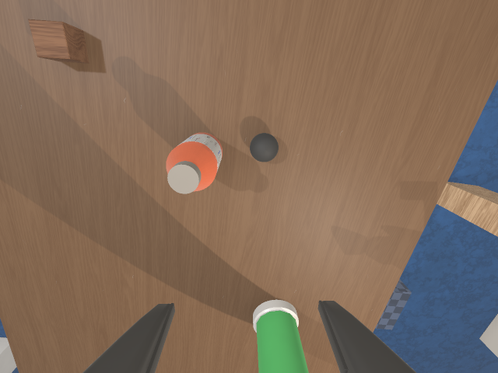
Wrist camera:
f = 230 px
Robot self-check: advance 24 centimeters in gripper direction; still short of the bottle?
no
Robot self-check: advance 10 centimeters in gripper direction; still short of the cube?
yes
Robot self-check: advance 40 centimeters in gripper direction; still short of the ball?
no
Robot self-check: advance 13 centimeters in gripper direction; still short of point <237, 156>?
yes
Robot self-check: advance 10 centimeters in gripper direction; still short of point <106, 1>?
yes
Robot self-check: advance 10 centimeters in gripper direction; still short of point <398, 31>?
yes
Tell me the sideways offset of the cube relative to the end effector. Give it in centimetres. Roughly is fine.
left 20 centimeters
